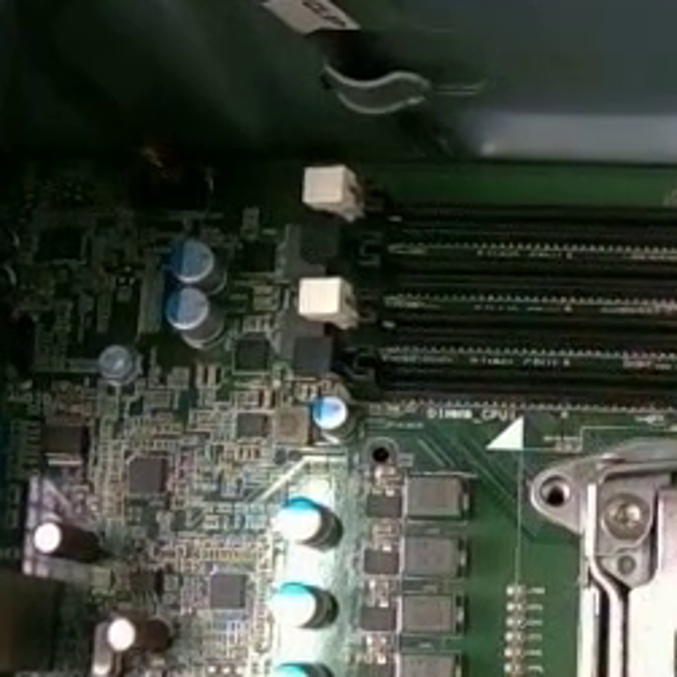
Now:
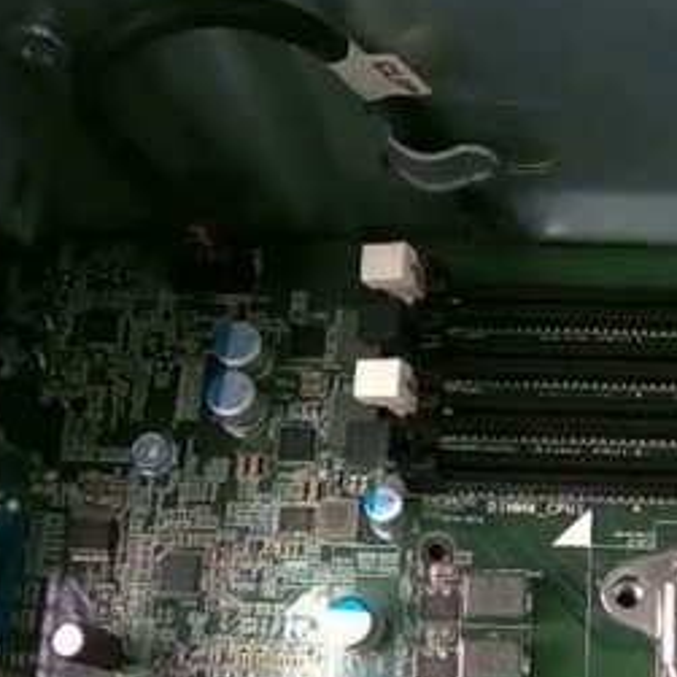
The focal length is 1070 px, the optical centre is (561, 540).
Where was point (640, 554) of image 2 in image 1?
[567, 456]
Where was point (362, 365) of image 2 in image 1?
[306, 283]
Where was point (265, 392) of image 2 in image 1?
[221, 306]
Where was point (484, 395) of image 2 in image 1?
[423, 308]
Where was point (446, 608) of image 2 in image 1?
[390, 506]
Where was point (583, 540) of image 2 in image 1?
[515, 444]
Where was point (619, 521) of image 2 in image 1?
[548, 426]
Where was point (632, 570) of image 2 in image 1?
[559, 471]
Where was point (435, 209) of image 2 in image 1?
[376, 128]
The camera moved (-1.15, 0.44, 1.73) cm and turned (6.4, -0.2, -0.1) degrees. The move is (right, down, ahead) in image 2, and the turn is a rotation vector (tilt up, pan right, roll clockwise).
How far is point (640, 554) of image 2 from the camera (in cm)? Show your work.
Match in image 1: (567, 456)
Lens distortion: small
Without the rotation = (567, 456) rotated by (-6.4, 0.2, 0.1) degrees = (571, 576)
Shift in x = 571 - 640 = -69 px
Pixels from centre = 571 - 561 = 10 px
Depth = (focal length · move right - pixels from centre · move ahead) / shift = (1070 · (-1.15) - 10 · 1.73) / (-69) = (-1230.5 - 17.3) / (-69) = -1247.8 / (-69) = 18.1 cm
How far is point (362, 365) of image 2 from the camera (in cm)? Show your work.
Match in image 1: (306, 283)
Lens distortion: small
Without the rotation = (306, 283) rotated by (-6.4, 0.2, 0.1) degrees = (315, 406)
Shift in x = 315 - 362 = -47 px
Pixels from centre = 315 - 561 = -246 px
Depth = (focal length · move right - pixels from centre · move ahead) / shift = (1070 · (-1.15) - (-246) · 1.73) / (-47) = (-1230.5 - (-425.58)) / (-47) = -804.92 / (-47) = 17.1 cm
